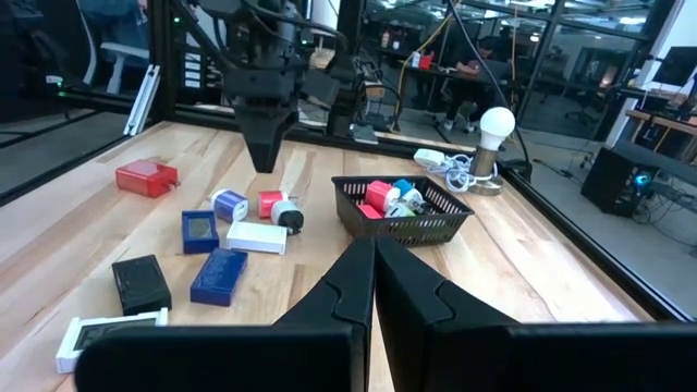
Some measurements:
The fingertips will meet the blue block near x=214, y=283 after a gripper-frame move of 13 centimetres to the left, 12 centimetres down and 16 centimetres forward.
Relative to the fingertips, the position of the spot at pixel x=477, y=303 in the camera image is lower.
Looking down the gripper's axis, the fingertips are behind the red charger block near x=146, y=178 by 32 centimetres.
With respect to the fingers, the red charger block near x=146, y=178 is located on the left.
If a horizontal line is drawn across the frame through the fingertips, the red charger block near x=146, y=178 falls above it.
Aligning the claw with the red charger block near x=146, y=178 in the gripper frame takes 26 centimetres to the left and 8 centimetres down.
